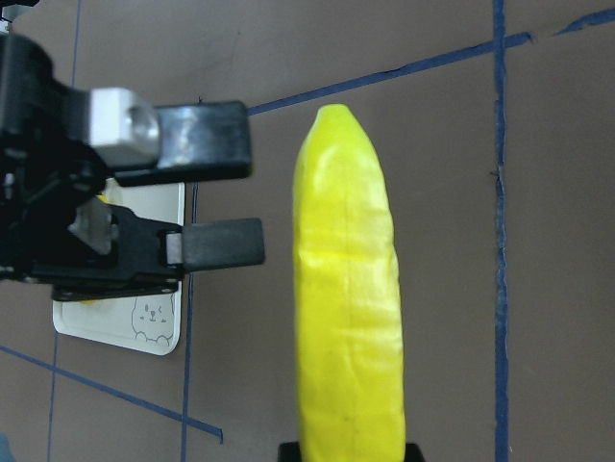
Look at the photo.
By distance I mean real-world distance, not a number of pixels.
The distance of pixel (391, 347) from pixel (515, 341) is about 10.9 inches.
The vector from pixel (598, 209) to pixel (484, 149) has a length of 3.8 inches.
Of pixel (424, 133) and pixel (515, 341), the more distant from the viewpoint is pixel (424, 133).
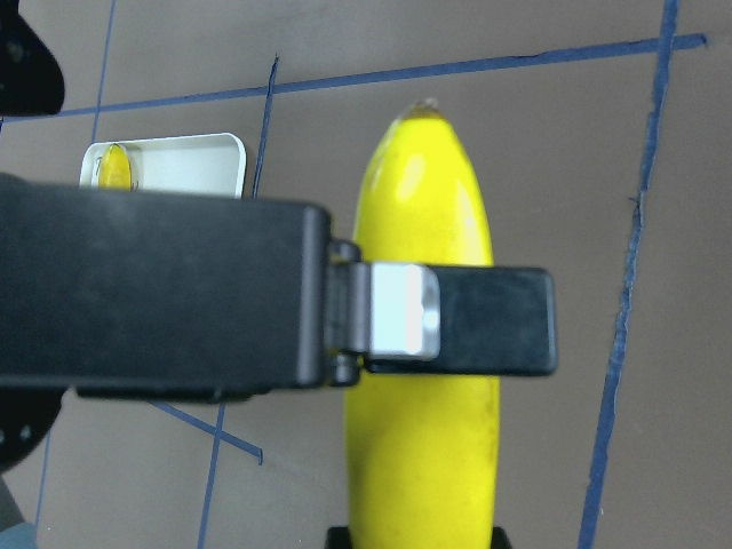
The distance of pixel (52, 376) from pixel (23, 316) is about 0.4 inches.
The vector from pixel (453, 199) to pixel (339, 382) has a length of 2.2 inches.
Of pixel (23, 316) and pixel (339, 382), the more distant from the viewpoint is pixel (339, 382).
